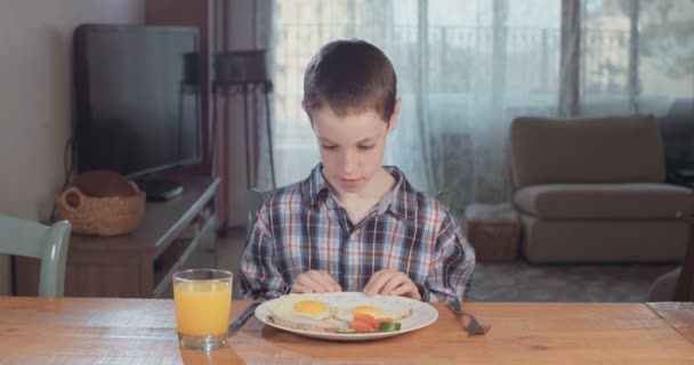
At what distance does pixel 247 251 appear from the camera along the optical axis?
171 cm

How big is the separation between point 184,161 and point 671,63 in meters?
3.35

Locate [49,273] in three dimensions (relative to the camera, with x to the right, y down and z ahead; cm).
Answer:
(-50, 15, 163)

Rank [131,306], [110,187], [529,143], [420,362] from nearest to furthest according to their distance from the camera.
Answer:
[420,362] → [131,306] → [110,187] → [529,143]

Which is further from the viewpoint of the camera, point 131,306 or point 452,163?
point 452,163

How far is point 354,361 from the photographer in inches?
45.5

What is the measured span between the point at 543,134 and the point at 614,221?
0.74 metres

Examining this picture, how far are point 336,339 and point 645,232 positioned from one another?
435 cm

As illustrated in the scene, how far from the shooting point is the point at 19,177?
3164 millimetres

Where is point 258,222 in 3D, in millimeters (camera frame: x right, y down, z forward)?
(-156, 72, 1728)

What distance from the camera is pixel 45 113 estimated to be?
136 inches

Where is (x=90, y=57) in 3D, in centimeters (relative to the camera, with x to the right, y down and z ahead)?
(-96, -47, 365)

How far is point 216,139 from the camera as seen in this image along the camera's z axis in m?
6.09

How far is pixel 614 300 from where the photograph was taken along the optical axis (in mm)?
4496

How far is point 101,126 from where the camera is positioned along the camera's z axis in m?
3.69

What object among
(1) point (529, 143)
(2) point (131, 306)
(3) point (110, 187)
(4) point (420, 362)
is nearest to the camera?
(4) point (420, 362)

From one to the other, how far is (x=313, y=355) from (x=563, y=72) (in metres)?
5.41

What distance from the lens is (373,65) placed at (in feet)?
5.04

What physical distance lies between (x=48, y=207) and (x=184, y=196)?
708 millimetres

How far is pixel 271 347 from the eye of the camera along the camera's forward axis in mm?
1206

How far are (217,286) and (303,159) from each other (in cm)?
503

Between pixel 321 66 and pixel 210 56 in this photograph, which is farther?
pixel 210 56

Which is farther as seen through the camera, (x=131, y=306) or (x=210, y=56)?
(x=210, y=56)
